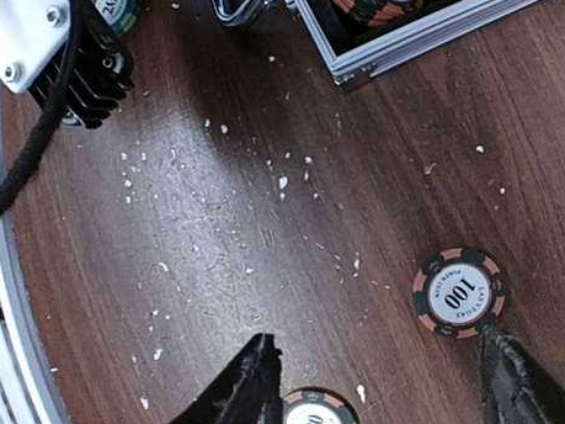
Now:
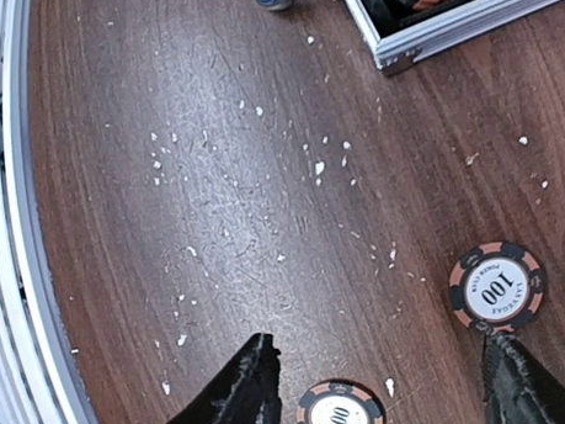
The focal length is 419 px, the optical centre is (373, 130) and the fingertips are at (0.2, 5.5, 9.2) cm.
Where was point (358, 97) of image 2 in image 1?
[318, 113]
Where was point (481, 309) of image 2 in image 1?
[445, 314]
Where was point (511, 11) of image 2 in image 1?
[464, 25]
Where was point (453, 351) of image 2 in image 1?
[421, 356]
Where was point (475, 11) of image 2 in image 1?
[428, 26]
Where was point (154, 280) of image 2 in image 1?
[128, 296]
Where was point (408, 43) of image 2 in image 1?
[363, 59]
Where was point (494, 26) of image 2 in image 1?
[448, 40]
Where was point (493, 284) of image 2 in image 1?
[455, 289]
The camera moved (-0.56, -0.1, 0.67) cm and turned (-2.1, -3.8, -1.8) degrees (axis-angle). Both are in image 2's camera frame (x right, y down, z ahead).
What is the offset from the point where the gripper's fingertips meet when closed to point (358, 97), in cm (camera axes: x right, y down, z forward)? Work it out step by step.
Match in image 1: (318, 113)
Lens distortion: small
With the camera's turn undone = (318, 113) rotated by (2.1, 3.8, 1.8) degrees = (347, 96)
Disparity in x = 347 − 358 = -11 px
Pixels from centre = 347 − 373 = -26 px
Depth = (focal length × move right − pixels from centre × move ahead) / disparity = (419 × (-0.56) − (-26) × 0.67) / (-11) = (-234.64 − (-17.42)) / (-11) = -217.22 / (-11) = 19.7 cm
Right of the camera = (x − centre x) × depth / focal length = (358 − 373) × 19.7 / 419 = -0.7 cm
Down from the camera = (y − centre y) × depth / focal length = (97 − 130) × 19.7 / 419 = -1.6 cm
Offset = (right, down, depth) − fingertips = (-0.7, -1.6, 19.7) − (0.2, 5.5, 9.2) = (-0.9, -7.1, 10.5) cm
Would the fingertips close on that exact spot? no
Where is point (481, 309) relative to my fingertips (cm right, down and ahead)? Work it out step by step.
Match in image 1: (445, 314)
Lens distortion: too large to triangulate
Depth ≈ 15.9 cm
Right of the camera ≈ 4.5 cm
Down from the camera ≈ 7.5 cm
Offset = (right, down, depth) − fingertips = (4.5, 7.5, 15.9) − (0.2, 5.5, 9.2) = (4.3, 2.0, 6.7) cm
Would the fingertips close on that exact spot? no
